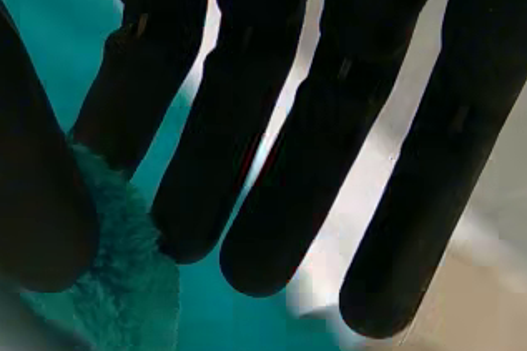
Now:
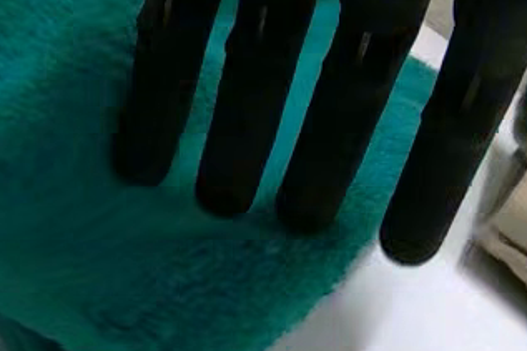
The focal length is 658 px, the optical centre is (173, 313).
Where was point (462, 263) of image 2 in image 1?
out of view
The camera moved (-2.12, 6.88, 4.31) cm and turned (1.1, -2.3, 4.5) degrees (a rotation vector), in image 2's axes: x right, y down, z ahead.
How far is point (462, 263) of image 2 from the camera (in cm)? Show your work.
In image 1: out of view, so can't triangulate
Depth ≈ 22.0 cm
